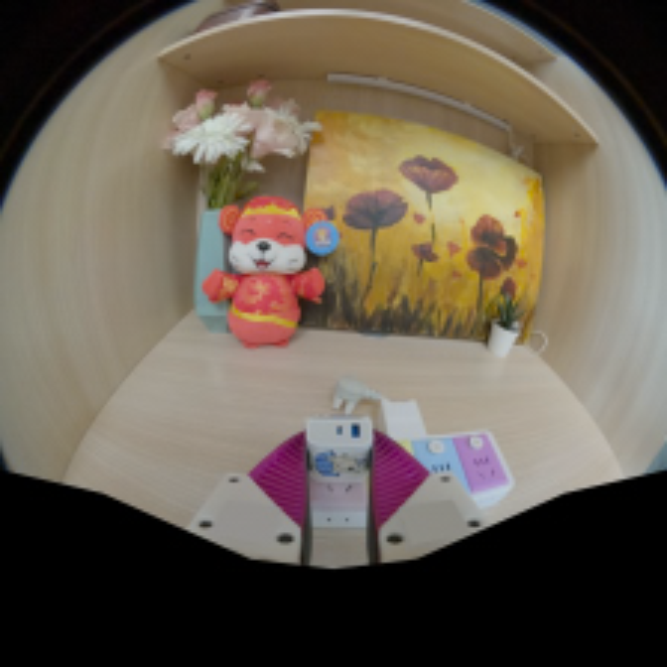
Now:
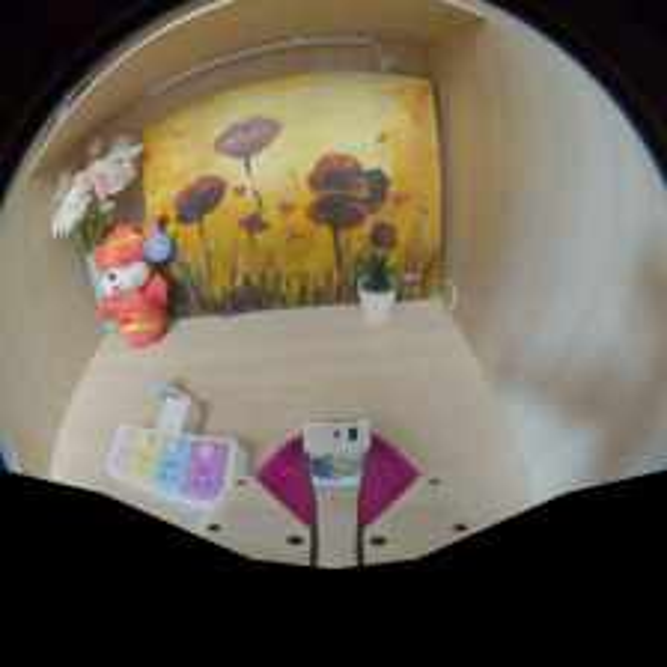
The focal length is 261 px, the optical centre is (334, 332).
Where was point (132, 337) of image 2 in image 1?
[255, 332]
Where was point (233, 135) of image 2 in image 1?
[419, 166]
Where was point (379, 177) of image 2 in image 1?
[512, 243]
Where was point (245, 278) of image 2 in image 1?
[403, 300]
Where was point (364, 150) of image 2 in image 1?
[506, 220]
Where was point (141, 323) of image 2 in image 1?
[280, 316]
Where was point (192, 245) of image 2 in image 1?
[356, 252]
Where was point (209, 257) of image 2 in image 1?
[373, 270]
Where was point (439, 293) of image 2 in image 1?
[529, 340]
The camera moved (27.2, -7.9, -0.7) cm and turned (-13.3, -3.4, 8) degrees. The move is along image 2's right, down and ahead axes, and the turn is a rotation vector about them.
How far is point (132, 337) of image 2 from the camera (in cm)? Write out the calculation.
Same point in image 1: (255, 332)
Lens distortion: too large to triangulate
Estimated depth ≈ 36.7 cm
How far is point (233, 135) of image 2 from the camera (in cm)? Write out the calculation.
Same point in image 1: (419, 166)
Lens distortion: too large to triangulate
Estimated depth ≈ 28.6 cm
